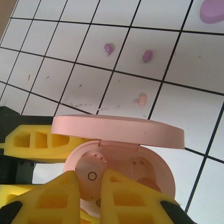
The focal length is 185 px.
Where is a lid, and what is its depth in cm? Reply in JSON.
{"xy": [119, 132], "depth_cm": 6.6}
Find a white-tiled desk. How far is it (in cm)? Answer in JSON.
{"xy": [53, 42], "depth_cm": 47.3}
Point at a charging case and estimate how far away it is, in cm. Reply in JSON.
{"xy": [144, 170], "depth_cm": 9.8}
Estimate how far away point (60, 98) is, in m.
0.427
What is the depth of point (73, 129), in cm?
7.3
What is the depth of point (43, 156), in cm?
11.3
